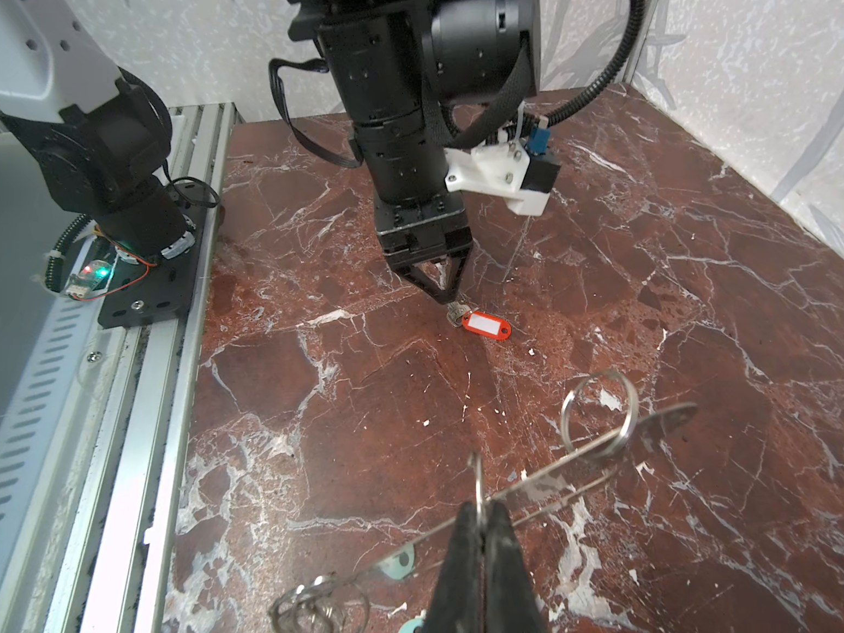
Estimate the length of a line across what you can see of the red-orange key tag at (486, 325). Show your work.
Physical size: about 4.9 cm
Edge pixels: (463, 318), (510, 333)
Apparent size = sqrt((510 - 463)^2 + (333 - 318)^2) = 49 px
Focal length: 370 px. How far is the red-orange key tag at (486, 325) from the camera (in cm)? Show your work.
Distance = focal length * physical size / apparent size = 370 * 4.9 / 49 = 37.0 cm
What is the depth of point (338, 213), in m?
0.451
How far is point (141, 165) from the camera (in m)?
0.319
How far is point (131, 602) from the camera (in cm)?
22.9
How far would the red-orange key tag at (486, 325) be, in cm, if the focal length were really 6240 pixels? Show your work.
Distance = focal length * physical size / apparent size = 6240 * 4.9 / 49 = 624.0 cm
